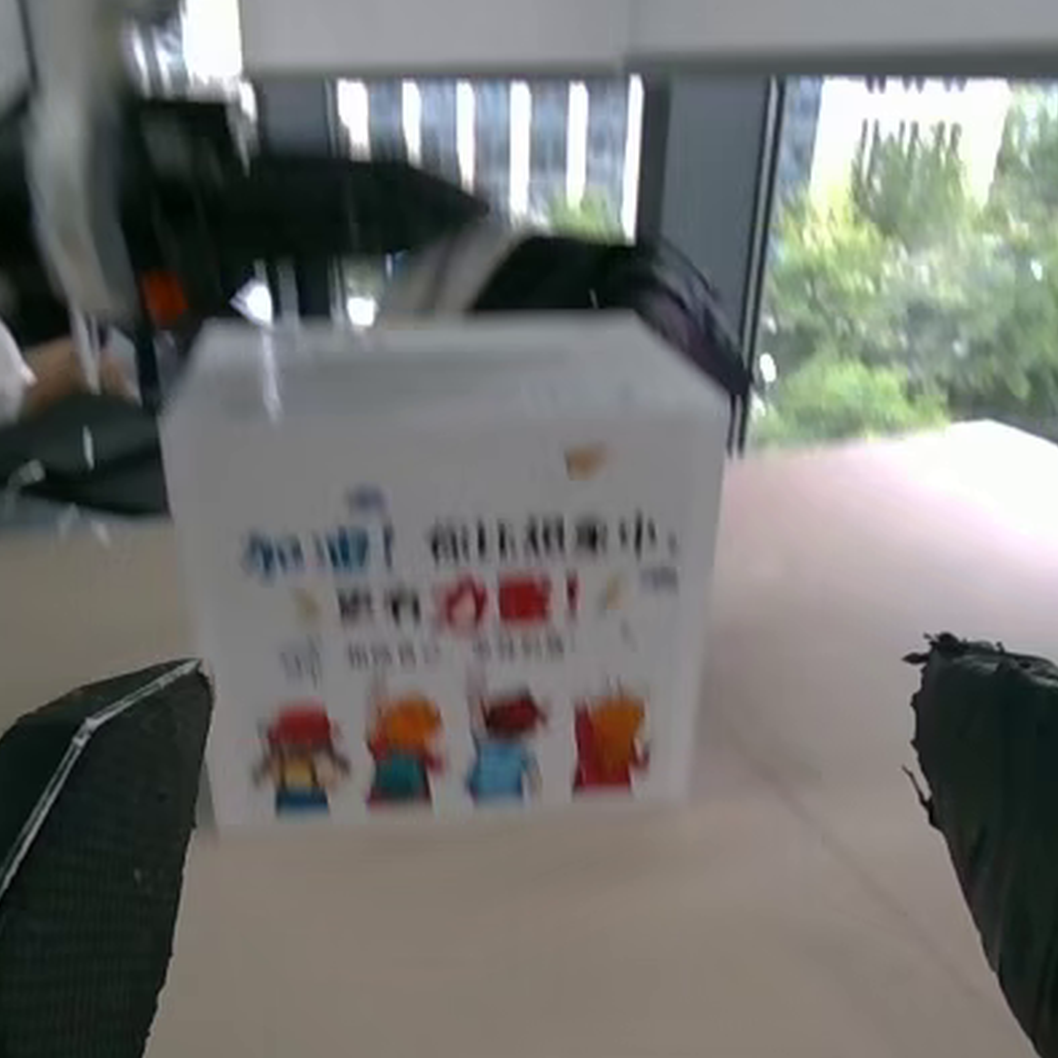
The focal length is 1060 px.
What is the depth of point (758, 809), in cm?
35.6
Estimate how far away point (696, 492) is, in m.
0.307
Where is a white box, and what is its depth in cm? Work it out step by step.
Pixel: (444, 527)
Edges: (187, 578), (713, 563)
Span in the image = sqrt((713 - 187)**2 + (578 - 563)**2) = 526 px
Actual span ~ 15.6 cm
Depth = focal length * actual span / span in the image = 1060 * 15.6 / 526 = 31.4 cm
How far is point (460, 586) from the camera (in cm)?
31.5
